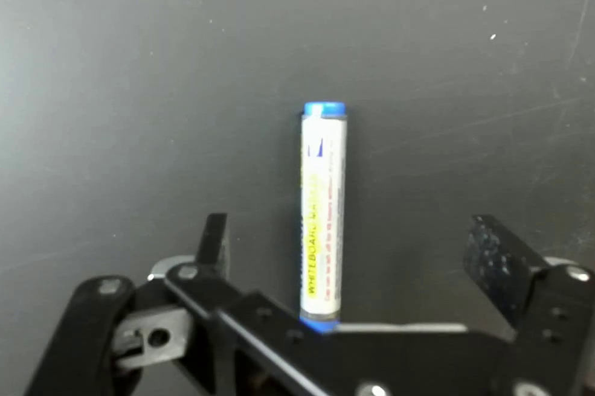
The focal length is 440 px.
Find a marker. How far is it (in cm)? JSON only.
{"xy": [322, 156], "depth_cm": 18.3}
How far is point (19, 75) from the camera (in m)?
0.182
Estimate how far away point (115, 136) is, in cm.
18.9
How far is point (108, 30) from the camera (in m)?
0.184
